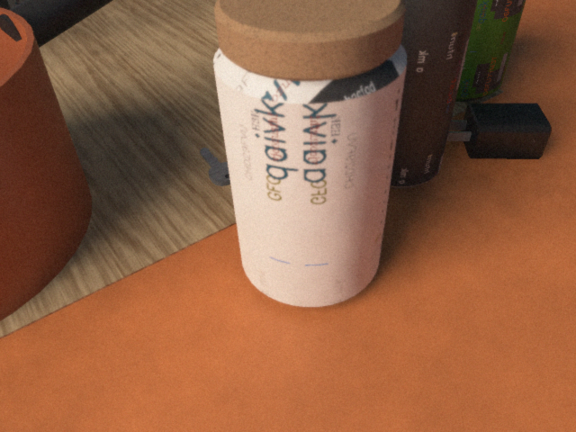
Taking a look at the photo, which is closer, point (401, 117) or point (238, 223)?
point (238, 223)

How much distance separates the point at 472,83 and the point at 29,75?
10.61 inches

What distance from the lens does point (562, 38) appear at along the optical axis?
42.7cm

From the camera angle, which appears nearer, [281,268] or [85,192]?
[281,268]

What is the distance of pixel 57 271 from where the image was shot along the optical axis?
24.4 cm

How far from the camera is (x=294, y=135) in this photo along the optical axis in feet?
0.52

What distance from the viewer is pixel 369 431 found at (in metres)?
0.18

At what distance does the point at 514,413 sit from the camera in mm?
188

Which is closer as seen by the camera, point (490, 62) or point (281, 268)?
point (281, 268)

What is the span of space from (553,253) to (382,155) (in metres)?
0.13

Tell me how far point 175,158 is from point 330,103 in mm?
184

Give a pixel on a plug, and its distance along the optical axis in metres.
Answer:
(502, 130), 0.287 metres

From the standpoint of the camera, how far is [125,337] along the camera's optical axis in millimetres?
219

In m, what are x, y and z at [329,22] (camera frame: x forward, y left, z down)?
(0.145, -0.012, -0.057)

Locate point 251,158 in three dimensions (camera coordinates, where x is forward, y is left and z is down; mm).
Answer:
(173, 13, -20)

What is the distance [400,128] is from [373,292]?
85 mm

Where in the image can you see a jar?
(310,139)

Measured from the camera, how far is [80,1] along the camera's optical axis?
0.27m

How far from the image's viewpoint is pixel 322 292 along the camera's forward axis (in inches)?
8.40
